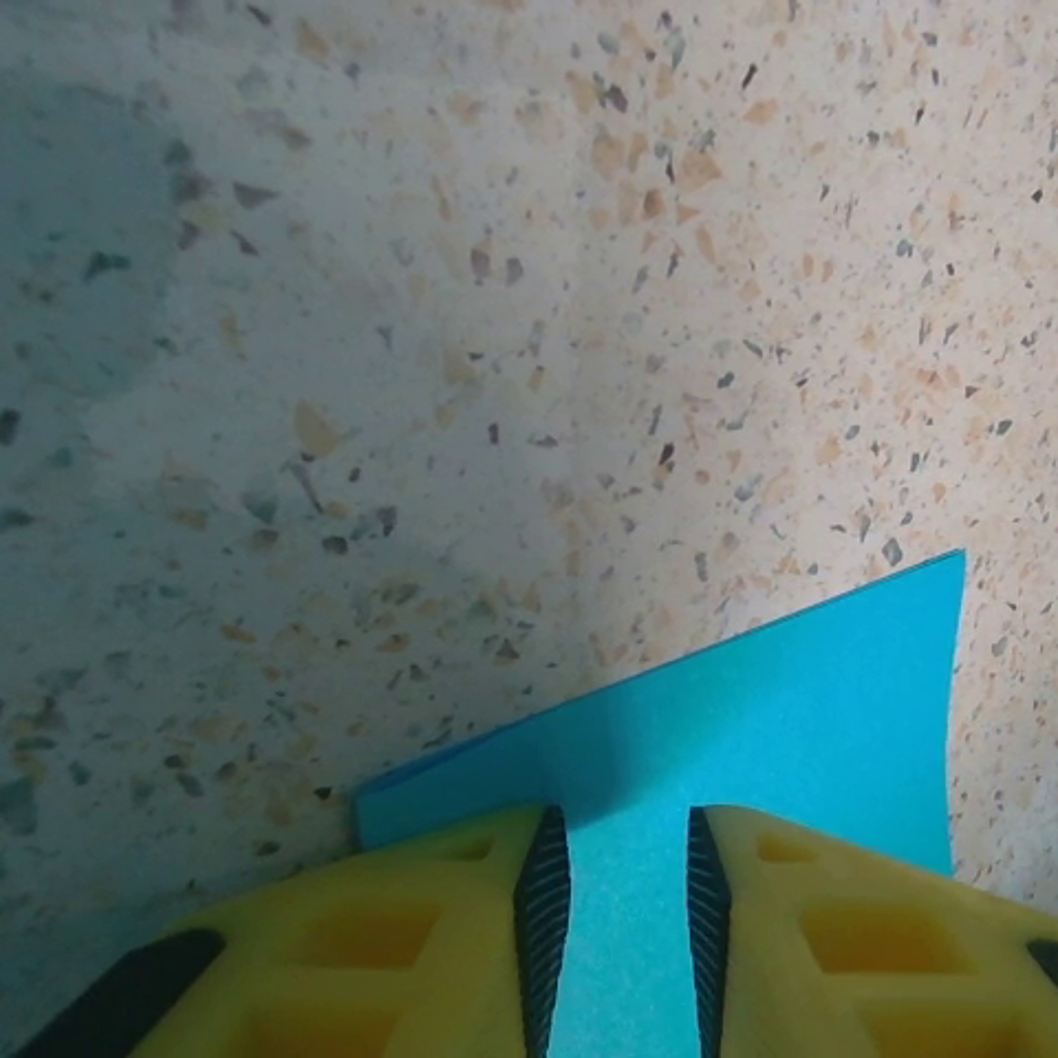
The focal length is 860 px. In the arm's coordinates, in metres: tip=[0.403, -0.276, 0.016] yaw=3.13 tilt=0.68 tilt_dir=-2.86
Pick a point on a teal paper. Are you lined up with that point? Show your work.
Teal paper: pixel (810, 721)
Where the gripper would land, going straight down: (596, 821)
Gap right in the picture ≈ 0.036 m
Gap up in the picture ≈ 0.001 m
Picture right, in the arm's axes = (cos(yaw), sin(yaw)) = (cos(3.13), sin(3.13)) = (-1.000, 0.012)
Picture up, in the arm's axes = (-sin(yaw), cos(yaw)) = (-0.012, -1.000)
Move = gap right · picture right + gap up · picture up = 0.036 · (-1.000, 0.012) + 0.001 · (-0.012, -1.000) = (-0.036, -0.001) m
Goal = tip + move = (0.403, -0.276) + (-0.036, -0.001) = (0.367, -0.277) m
Length of the move = √((-0.036)² + (-0.001)²) = 0.036 m
Lined up (within 0.02 m)? 0.036 ≥ 0.02, so no
